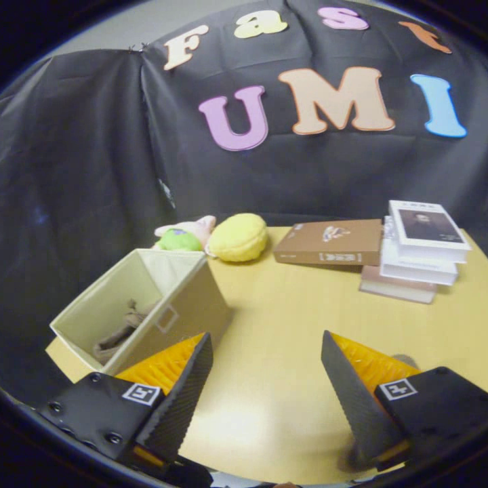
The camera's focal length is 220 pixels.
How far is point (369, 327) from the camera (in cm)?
36.4
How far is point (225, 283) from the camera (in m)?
0.55
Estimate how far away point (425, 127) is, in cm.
50.0
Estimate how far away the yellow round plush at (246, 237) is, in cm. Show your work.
True span ≈ 16.2 cm
Edge pixels: (210, 237), (268, 237)
Span in the image = 268 − 210 = 58 px
Depth = focal length × true span / span in the image = 220 × 16.2 / 58 = 61.4 cm
